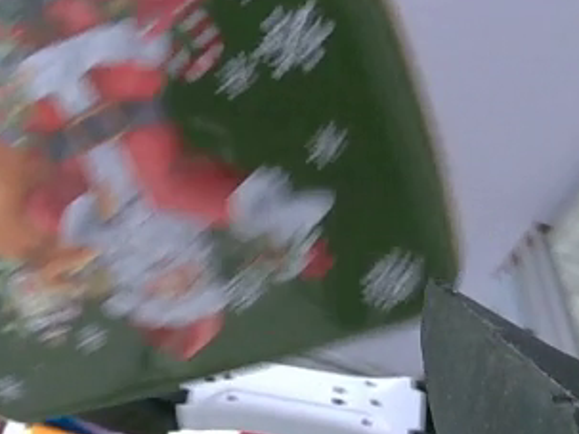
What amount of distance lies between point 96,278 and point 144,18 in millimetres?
82

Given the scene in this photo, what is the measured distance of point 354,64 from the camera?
0.651ft

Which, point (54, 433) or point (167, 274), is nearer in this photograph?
point (167, 274)

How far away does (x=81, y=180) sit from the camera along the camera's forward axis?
219 millimetres

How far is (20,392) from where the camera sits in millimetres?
253

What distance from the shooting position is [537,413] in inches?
3.66

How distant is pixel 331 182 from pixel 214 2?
58 millimetres

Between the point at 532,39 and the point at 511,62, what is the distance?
1.15 inches

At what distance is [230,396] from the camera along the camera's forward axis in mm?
610

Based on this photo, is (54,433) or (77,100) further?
(54,433)

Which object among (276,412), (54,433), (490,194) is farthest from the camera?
(54,433)

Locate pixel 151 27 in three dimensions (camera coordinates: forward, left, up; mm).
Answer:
(199, 37, 51)

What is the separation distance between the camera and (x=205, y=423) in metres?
0.615

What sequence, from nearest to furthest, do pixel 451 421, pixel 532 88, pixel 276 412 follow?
pixel 451 421, pixel 276 412, pixel 532 88

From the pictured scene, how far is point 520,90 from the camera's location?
0.764 metres

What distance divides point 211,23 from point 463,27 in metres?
0.579

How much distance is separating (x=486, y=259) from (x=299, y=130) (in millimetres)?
733

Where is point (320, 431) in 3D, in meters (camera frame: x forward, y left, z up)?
(0.620, -0.024, -0.174)

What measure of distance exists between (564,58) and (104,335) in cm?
62.4

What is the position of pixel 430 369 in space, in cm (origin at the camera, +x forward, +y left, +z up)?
(14.2, -2.6, -2.8)

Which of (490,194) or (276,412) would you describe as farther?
(490,194)

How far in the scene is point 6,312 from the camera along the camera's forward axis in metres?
0.241

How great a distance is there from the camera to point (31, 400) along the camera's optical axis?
0.833ft
